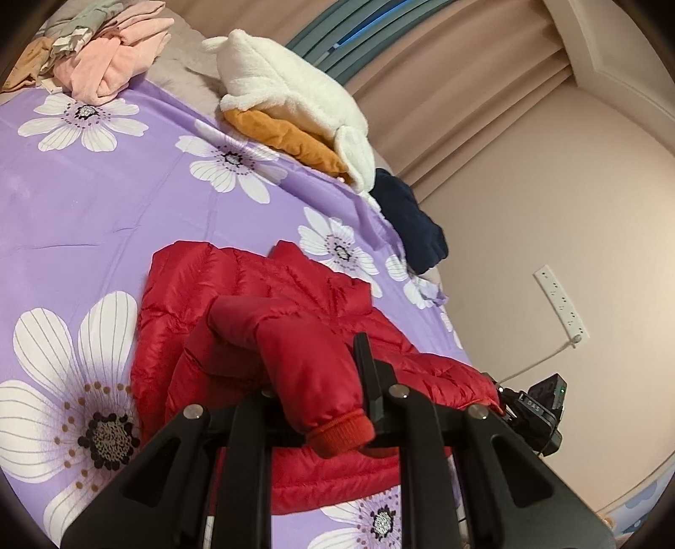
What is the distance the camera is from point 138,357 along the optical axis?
130mm

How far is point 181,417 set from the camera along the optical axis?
0.062 meters

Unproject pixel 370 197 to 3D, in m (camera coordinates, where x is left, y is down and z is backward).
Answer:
(-0.086, -0.208, -0.673)

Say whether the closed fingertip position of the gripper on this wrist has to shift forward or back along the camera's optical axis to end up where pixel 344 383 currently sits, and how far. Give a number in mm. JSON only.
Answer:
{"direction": "back", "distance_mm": 60}

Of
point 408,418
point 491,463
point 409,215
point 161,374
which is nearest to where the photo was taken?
point 491,463

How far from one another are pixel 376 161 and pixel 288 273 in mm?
953

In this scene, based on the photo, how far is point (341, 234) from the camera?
0.613 meters

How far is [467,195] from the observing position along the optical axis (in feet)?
4.765

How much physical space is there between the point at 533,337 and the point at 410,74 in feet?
4.663

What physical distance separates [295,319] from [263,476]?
54mm

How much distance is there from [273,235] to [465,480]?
42.4cm

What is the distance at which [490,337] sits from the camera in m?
1.064

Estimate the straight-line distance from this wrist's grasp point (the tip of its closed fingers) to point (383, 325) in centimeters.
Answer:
33.3

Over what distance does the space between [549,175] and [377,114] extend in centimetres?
105.1

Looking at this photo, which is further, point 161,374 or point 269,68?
point 269,68

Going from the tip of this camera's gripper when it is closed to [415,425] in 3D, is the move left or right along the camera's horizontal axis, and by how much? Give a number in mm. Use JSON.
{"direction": "right", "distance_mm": 22}

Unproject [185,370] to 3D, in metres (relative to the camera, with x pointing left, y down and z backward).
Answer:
(0.080, 0.050, -0.113)

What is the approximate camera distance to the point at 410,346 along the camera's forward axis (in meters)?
0.466

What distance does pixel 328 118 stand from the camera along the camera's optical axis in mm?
516

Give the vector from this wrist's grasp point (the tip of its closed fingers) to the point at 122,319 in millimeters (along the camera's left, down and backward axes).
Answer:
(197, 6, -43)

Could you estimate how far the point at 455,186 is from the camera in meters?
1.545

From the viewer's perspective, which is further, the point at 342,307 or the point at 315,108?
the point at 315,108

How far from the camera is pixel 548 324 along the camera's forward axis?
2.828 feet

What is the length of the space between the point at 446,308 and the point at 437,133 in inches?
40.62

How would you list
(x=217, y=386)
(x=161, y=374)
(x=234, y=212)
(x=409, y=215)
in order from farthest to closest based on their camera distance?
(x=409, y=215)
(x=234, y=212)
(x=161, y=374)
(x=217, y=386)

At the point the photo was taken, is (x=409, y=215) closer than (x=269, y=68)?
No

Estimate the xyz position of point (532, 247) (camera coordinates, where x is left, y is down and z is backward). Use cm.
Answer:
(-98.2, -14.2, -104.1)
